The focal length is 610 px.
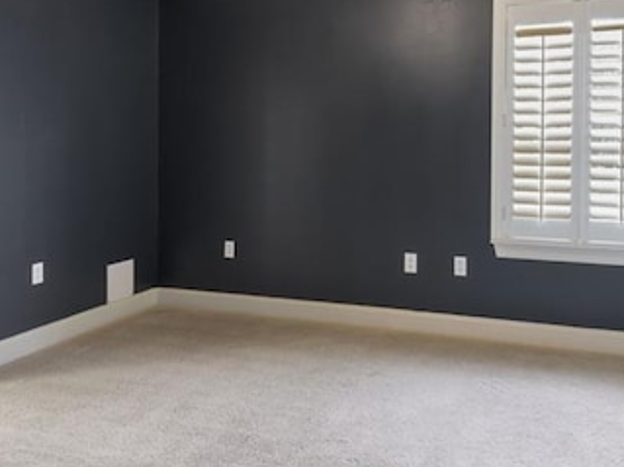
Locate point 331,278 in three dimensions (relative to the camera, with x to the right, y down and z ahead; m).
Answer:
(0.14, 0.29, 4.20)

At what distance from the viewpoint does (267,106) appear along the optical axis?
167 inches

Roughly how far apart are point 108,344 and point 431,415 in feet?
6.64

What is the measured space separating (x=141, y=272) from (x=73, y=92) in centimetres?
140

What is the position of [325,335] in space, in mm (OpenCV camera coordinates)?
(94, 628, 3942)

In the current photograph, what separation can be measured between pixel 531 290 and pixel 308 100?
1893 millimetres

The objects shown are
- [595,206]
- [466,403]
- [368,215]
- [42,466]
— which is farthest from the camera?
[368,215]

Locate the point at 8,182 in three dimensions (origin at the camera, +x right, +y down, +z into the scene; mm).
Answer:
(-1658, -291, 3413)

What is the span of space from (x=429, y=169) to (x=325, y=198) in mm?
745

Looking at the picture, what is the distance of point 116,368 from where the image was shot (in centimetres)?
339

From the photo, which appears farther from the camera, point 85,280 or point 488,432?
point 85,280

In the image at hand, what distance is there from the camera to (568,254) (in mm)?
3545

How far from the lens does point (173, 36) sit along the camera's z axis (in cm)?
447

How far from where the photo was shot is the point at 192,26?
439cm

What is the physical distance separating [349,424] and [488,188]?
5.72ft

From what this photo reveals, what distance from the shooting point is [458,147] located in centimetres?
374

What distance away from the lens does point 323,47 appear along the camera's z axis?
4034mm

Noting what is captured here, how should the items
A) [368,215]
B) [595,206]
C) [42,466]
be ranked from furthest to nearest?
1. [368,215]
2. [595,206]
3. [42,466]

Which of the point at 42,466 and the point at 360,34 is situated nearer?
the point at 42,466

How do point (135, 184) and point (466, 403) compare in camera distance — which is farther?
point (135, 184)

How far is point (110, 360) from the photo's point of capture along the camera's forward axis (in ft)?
11.5

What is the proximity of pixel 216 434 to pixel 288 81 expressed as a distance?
2.45 meters

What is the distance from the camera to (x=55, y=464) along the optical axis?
7.80 feet
